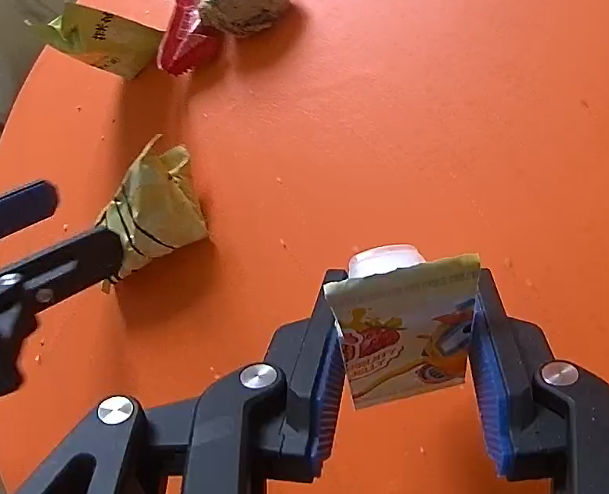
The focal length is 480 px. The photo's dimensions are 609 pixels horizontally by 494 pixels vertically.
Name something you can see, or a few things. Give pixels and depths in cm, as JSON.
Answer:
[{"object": "small jelly pouch", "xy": [405, 336], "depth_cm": 9.6}, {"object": "green packet", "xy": [109, 40], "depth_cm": 22.1}, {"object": "gold wrapper", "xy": [155, 211], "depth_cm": 18.7}]

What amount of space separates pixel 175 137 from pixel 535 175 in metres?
0.17

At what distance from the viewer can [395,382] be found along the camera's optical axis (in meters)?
0.10

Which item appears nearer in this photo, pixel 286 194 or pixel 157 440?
pixel 157 440

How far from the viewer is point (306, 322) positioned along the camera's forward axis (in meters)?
0.10

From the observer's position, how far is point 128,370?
212mm

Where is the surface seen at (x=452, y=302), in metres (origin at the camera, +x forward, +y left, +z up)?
(0.092, -0.028, -0.011)

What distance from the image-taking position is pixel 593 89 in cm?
12.8

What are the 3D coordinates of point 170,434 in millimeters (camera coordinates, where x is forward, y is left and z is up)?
(78, 24, -33)

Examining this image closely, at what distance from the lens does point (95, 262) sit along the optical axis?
183 mm

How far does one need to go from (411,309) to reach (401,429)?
2.70 inches

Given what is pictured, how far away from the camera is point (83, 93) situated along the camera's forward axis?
294 millimetres

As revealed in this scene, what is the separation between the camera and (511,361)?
0.266 ft

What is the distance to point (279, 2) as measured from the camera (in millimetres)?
197

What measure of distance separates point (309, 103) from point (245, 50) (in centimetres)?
5.4

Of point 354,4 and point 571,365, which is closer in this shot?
point 571,365

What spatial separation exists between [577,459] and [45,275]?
18.2 cm

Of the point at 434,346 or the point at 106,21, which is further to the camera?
the point at 106,21
